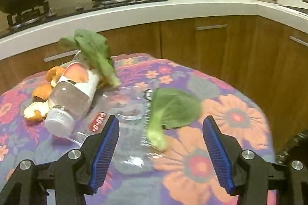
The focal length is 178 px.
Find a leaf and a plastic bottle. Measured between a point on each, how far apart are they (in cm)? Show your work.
Leaf: pixel (173, 110), depth ≈ 24.5 cm
Plastic bottle: pixel (74, 96), depth ≈ 21.7 cm
Gap in the image plane ≈ 13.6 cm
Depth gap = 24.5 - 21.7 = 2.8 cm
Distance = √(gap in the image plane² + depth gap²) = √(13.6² + 2.8²) = 13.9 cm
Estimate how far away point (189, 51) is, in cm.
64.6
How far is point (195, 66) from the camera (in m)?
0.693
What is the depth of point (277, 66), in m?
0.646
